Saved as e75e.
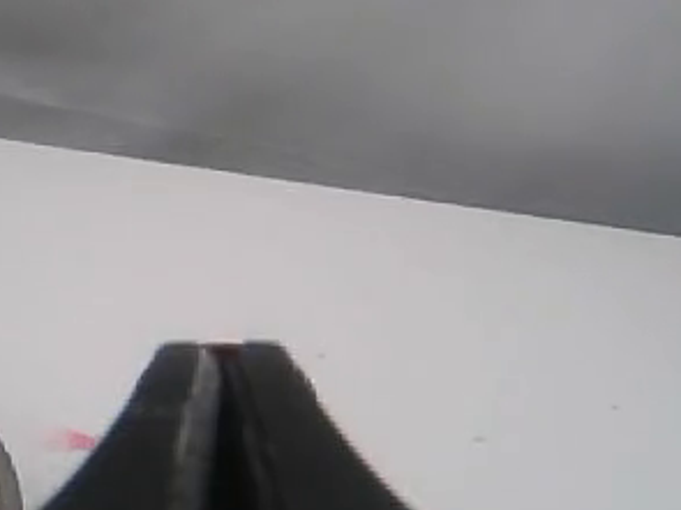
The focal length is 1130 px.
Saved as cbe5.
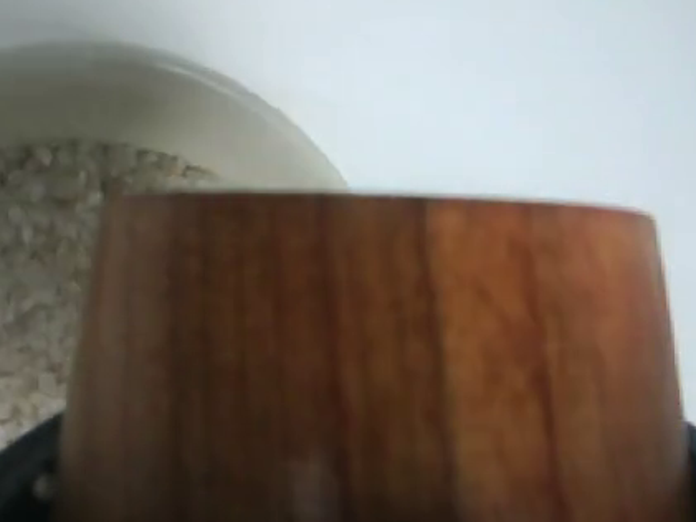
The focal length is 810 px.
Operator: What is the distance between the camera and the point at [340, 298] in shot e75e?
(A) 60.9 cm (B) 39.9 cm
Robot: (A)
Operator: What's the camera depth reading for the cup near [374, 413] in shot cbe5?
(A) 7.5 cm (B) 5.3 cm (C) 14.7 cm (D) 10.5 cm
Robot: (A)
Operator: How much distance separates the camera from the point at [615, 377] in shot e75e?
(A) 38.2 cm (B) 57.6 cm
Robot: (B)
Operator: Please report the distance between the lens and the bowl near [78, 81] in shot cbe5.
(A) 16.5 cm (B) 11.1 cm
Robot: (A)
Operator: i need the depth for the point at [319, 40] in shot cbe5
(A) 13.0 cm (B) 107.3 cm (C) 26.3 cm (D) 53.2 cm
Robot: (C)
